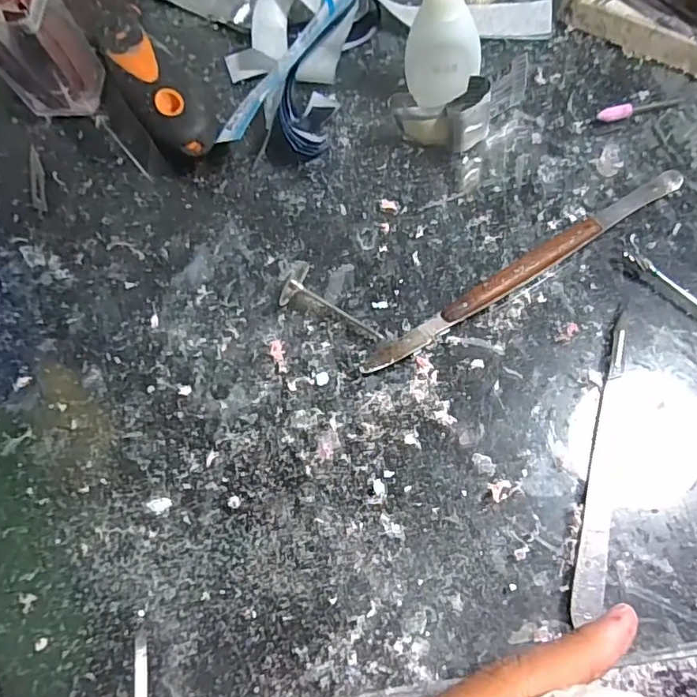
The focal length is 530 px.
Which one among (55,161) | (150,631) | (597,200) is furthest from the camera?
(55,161)

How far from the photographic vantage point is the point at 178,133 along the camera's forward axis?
0.27m

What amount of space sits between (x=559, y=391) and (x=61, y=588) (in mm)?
216

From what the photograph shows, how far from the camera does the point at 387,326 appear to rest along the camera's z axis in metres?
0.24

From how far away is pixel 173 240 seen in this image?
0.899 feet

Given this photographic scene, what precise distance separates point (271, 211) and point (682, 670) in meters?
0.26

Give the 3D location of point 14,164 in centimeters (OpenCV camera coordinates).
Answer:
(-16.5, -9.1, 30.4)

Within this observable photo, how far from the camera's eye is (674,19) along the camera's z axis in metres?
0.27

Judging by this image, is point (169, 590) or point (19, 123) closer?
point (169, 590)

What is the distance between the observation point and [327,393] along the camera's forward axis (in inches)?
9.15

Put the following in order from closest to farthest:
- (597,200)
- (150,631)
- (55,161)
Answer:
(150,631), (597,200), (55,161)

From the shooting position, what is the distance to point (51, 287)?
27.3 cm

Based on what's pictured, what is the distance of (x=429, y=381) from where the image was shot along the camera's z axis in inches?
8.92

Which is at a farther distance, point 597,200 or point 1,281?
point 1,281

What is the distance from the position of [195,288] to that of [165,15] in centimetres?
17.4

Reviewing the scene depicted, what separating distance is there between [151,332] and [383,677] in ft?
0.58

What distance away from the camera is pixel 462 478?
0.696 ft

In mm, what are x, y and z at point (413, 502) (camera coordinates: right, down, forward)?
(27, 63, 211)

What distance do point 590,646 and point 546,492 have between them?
84 millimetres

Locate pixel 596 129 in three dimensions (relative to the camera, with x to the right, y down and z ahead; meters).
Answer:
(0.126, -0.110, 0.261)

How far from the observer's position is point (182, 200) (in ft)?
0.92

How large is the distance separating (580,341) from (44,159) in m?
0.28

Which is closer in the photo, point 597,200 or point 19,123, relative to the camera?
point 597,200
